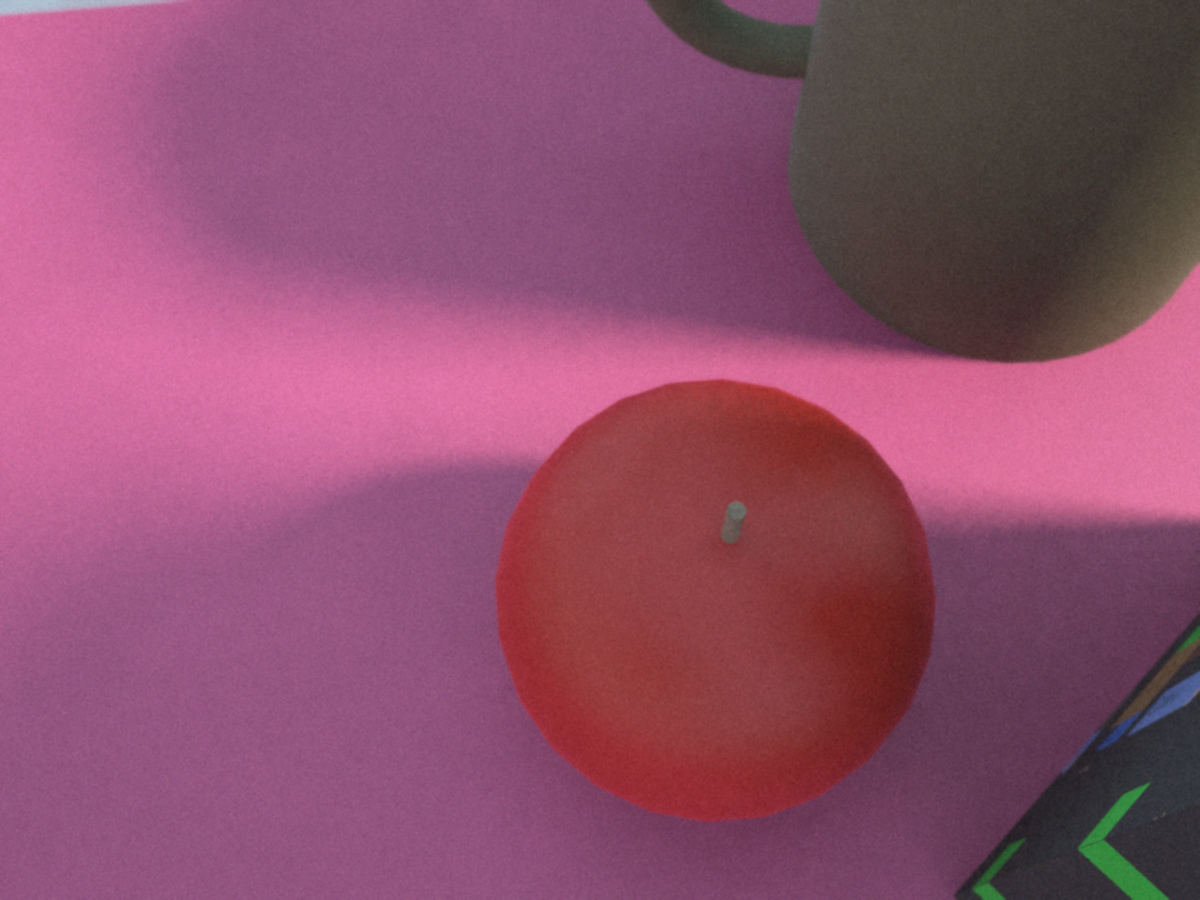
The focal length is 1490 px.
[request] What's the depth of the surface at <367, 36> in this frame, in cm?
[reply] 30.9
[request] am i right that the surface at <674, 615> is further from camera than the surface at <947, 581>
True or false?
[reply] False
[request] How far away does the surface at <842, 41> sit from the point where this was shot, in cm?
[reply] 24.0
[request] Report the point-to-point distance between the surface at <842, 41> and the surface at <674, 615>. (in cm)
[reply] 10.1
